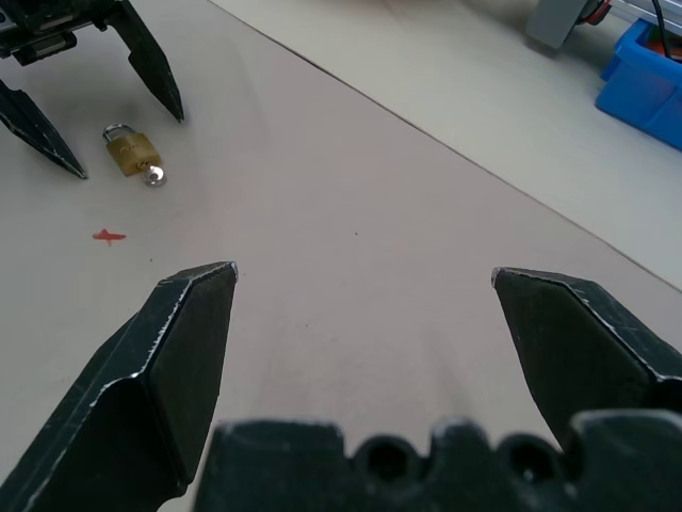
Is point (616, 61) farther from the camera than point (329, 364), or is it the other way around? -> Point (616, 61).
Is point (237, 109) farther from the camera than point (353, 309), or is it the other way around? -> Point (237, 109).
Is point (125, 218) farther from the camera than point (548, 233), or is it the other way around? -> Point (548, 233).
How much distance lies between point (353, 309) and point (125, 218), point to point? Use cm. -> Roughly 13.3 cm.
How far is point (329, 364) to point (548, 233)? Use cm. -> Roughly 17.7 cm.
Under 53 cm from the camera, point (339, 315)? (Y/N) -> Y.
Give an estimate of the distance between point (616, 61) and point (237, 109). Use cm. -> Roughly 34.9 cm.
